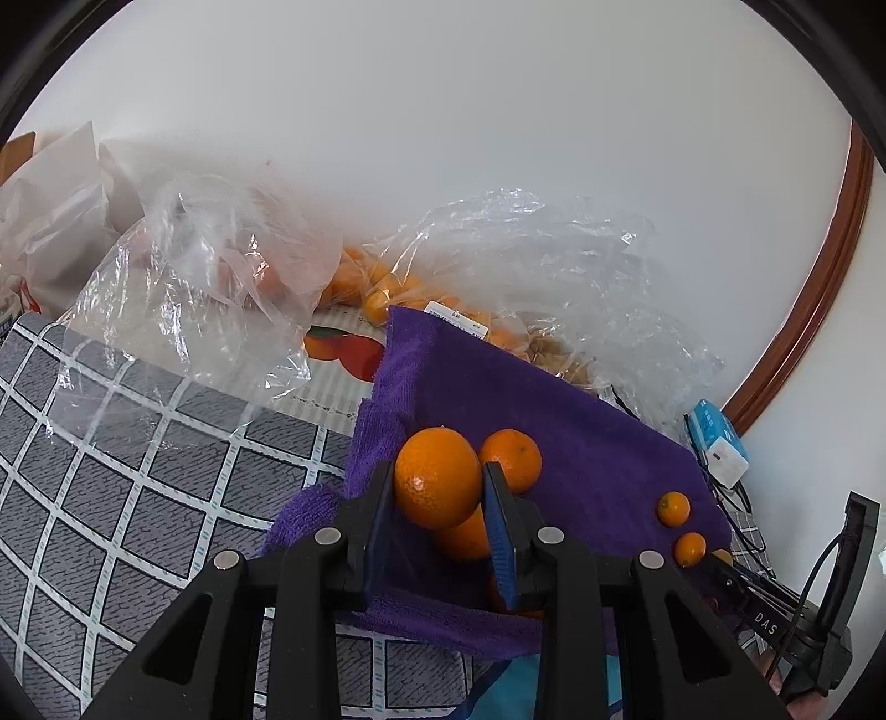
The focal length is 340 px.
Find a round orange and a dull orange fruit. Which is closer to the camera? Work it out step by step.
Round orange: at (438, 466), depth ~ 10.2 cm
Dull orange fruit: at (671, 508), depth ~ 23.3 cm
Depths: 10.2 < 23.3
Closer to the camera: round orange
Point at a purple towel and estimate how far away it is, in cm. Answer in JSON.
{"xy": [607, 471], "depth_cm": 26.7}
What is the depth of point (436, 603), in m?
0.106
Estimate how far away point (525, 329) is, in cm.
33.2
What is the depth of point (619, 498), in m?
0.245
